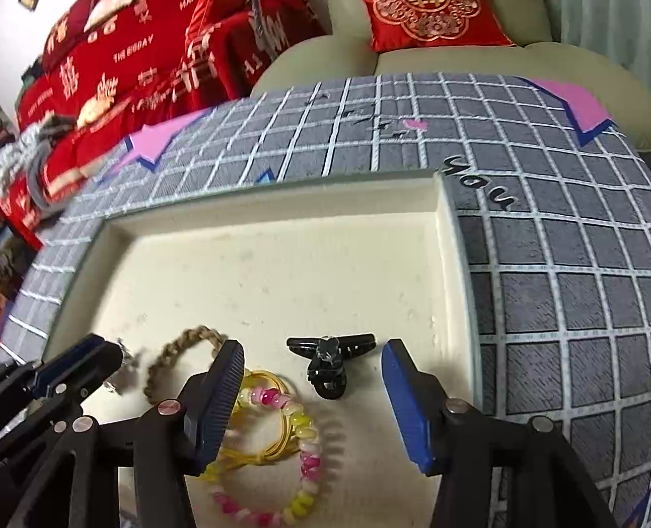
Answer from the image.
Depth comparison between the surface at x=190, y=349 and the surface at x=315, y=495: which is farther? the surface at x=190, y=349
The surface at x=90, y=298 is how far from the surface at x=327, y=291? 21.5 cm
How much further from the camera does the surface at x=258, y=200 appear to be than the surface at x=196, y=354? 3.3 cm
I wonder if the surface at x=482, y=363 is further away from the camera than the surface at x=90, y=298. nope
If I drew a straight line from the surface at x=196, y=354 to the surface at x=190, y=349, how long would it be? 0.6 cm
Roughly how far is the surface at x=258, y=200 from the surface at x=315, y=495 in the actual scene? 18.1 cm
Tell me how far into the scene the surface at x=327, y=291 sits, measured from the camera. 17.9 cm
